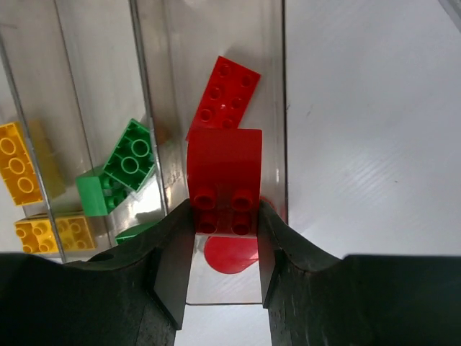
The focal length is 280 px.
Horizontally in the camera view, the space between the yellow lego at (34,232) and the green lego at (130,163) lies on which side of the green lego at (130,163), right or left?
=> Left.
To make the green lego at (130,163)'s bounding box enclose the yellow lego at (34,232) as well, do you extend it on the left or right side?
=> Left.
